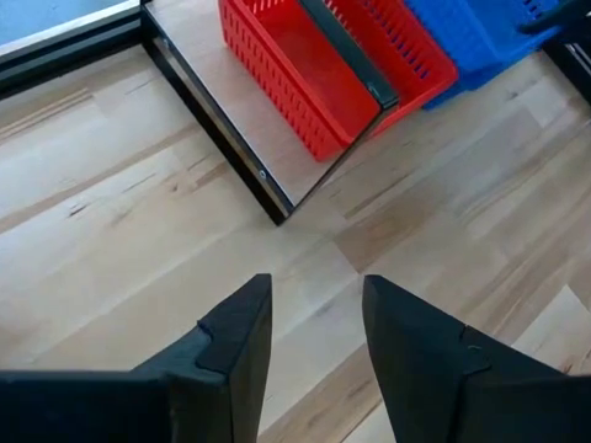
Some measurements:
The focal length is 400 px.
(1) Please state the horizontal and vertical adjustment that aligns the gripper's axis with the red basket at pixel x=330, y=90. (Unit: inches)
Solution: 1.0 inches to the right, 1.9 inches up.
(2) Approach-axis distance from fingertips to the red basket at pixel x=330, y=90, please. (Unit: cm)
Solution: 25.7 centimeters.
